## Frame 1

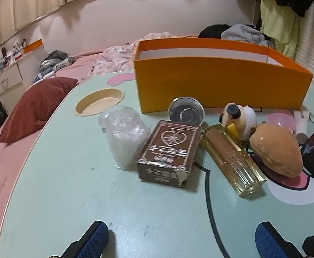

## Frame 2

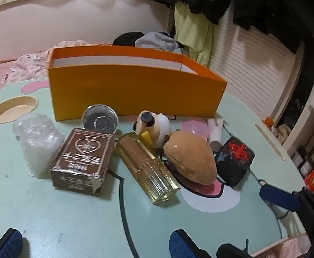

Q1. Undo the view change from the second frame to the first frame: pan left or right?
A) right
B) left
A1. A)

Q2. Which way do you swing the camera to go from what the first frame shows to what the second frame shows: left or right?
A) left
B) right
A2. B)

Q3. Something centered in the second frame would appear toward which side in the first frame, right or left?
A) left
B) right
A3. B)

